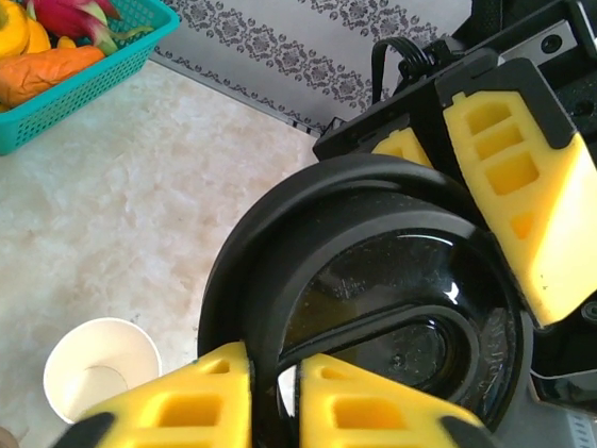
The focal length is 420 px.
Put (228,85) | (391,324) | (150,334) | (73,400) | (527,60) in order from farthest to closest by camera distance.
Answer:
(228,85) → (150,334) → (73,400) → (527,60) → (391,324)

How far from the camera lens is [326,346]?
0.086 metres

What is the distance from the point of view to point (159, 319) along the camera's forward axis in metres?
0.476

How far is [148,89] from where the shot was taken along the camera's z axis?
0.659m

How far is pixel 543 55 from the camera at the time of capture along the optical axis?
0.465ft

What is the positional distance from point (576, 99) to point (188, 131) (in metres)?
0.585

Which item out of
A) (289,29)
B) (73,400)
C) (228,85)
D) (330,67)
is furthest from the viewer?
(228,85)

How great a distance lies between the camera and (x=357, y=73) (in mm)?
765

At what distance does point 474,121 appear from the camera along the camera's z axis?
0.118m

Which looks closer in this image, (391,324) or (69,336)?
(391,324)

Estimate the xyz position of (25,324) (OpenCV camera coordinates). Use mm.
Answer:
(-280, 102, 411)

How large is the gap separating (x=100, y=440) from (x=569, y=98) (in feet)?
0.528

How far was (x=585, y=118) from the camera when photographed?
0.463 feet

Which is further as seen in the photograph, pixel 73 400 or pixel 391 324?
pixel 73 400

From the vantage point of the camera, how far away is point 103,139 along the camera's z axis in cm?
57.0

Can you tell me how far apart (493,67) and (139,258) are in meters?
0.466

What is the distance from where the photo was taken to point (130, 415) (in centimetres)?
6.3

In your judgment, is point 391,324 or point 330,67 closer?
point 391,324

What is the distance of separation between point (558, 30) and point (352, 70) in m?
0.660

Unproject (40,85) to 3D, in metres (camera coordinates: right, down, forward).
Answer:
(-0.309, -0.166, 0.479)

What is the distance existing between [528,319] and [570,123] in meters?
0.046

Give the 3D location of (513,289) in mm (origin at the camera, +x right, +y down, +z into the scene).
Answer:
(49, 15, 99)

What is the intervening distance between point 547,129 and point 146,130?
23.68 inches
